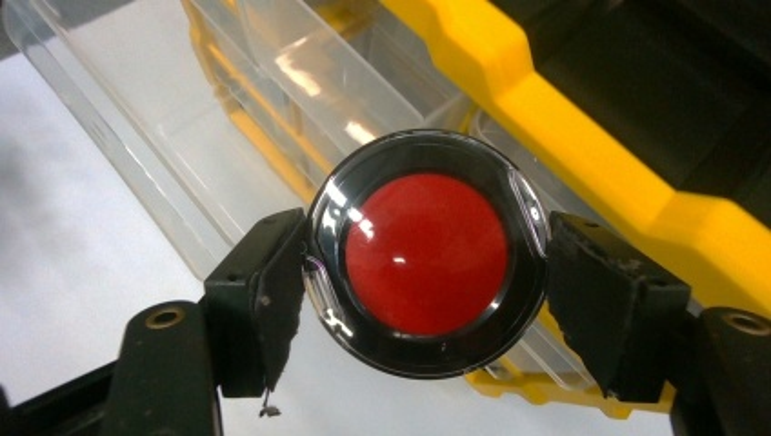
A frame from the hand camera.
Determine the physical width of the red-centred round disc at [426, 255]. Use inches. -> 1.3 inches
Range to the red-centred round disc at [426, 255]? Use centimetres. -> 8.4 centimetres
